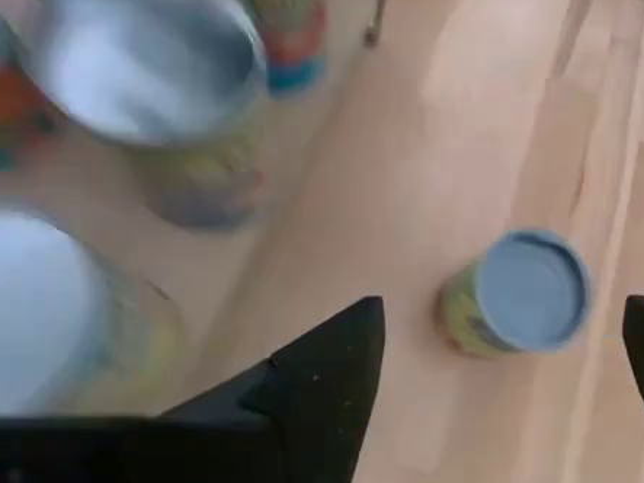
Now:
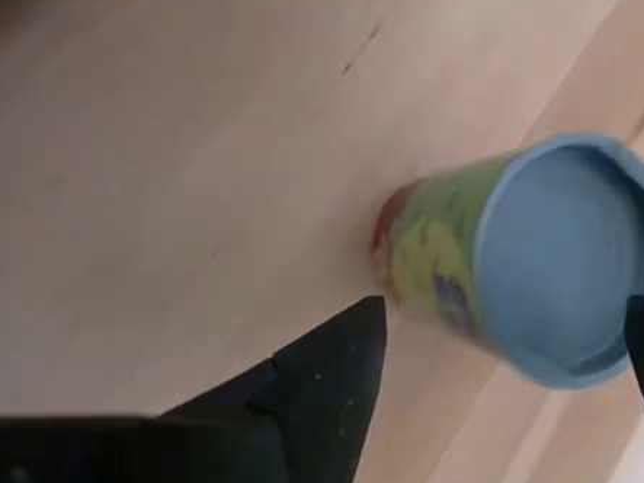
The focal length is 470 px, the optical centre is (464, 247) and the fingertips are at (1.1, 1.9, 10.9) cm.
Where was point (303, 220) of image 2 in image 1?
[395, 318]
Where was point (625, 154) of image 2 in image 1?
[541, 232]
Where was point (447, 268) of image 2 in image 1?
[471, 312]
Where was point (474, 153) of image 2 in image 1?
[474, 249]
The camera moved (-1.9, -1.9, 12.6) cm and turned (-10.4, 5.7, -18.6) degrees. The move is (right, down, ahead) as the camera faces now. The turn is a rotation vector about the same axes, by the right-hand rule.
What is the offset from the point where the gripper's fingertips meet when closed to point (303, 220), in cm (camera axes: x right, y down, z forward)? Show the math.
In image 1: (395, 318)
Lens distortion: small
Without the rotation = (395, 318) rotated by (10.4, -5.7, 18.6) degrees = (342, 200)
Parallax in x = 342 − 303 = 39 px
Pixels from centre = 342 − 464 = -122 px
Depth = (focal length × move right − pixels from centre × move ahead) / parallax = (470 × (-1.9) − (-122) × 12.6) / 39 = (-893 − (-1537.2)) / 39 = 644.2 / 39 = 16.5 cm
Right of the camera = (x − centre x) × depth / focal length = (303 − 464) × 16.5 / 470 = -5.7 cm
Down from the camera = (y − centre y) × depth / focal length = (220 − 247) × 16.5 / 470 = -0.9 cm
Offset = (right, down, depth) − fingertips = (-5.7, -0.9, 16.5) − (1.1, 1.9, 10.9) = (-6.8, -2.8, 5.6) cm
Would closing now pinch that exact spot? no
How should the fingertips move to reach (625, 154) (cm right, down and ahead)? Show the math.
In image 1: (541, 232)
Lens distortion: small
Without the rotation = (541, 232) rotated by (10.4, -5.7, 18.6) degrees = (510, 166)
Parallax in x = 510 − 625 = -115 px
Pixels from centre = 510 − 464 = 46 px
Depth = (focal length × move right − pixels from centre × move ahead) / parallax = (470 × (-1.9) − 46 × 12.6) / (-115) = (-893 − 579.6) / (-115) = -1472.6 / (-115) = 12.8 cm
Right of the camera = (x − centre x) × depth / focal length = (625 − 464) × 12.8 / 470 = 4.4 cm
Down from the camera = (y − centre y) × depth / focal length = (154 − 247) × 12.8 / 470 = -2.5 cm
Offset = (right, down, depth) − fingertips = (4.4, -2.5, 12.8) − (1.1, 1.9, 10.9) = (3.3, -4.4, 1.9) cm
Would closing now pinch that exact spot? no
